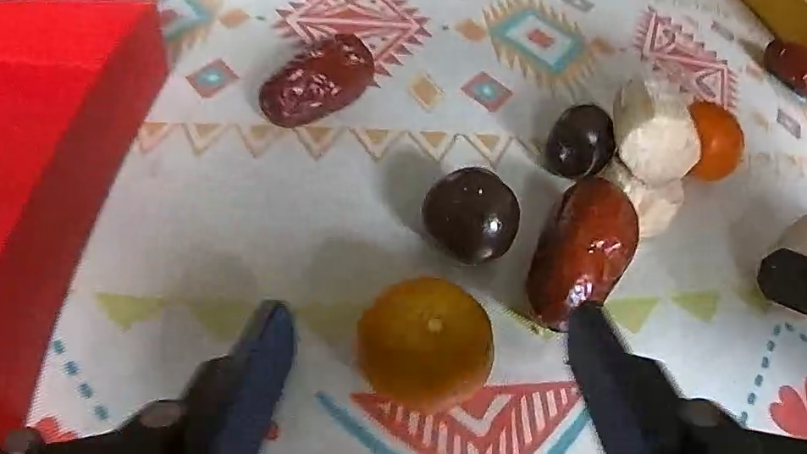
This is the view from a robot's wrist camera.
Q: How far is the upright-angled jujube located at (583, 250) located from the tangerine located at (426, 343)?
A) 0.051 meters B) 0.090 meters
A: A)
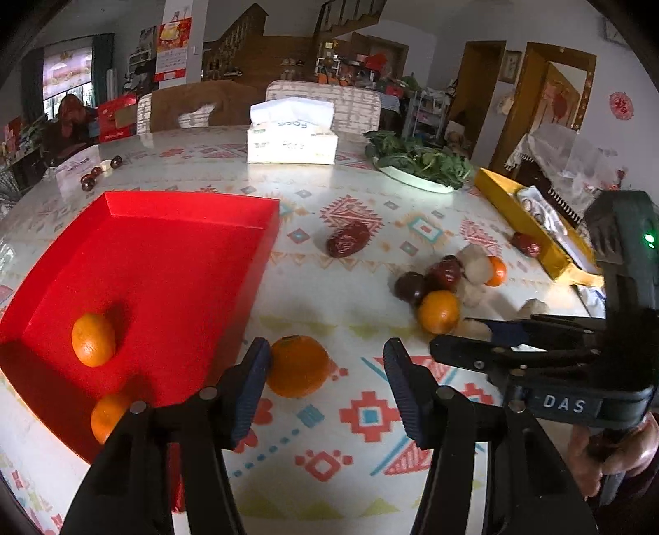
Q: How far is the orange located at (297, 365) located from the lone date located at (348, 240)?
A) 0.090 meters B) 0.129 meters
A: B)
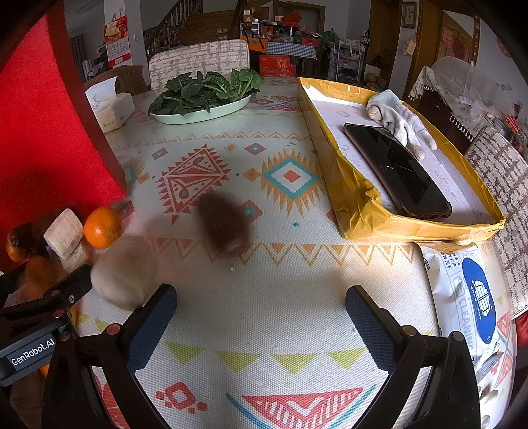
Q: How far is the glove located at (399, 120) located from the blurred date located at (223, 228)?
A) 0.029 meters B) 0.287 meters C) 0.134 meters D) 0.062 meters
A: B)
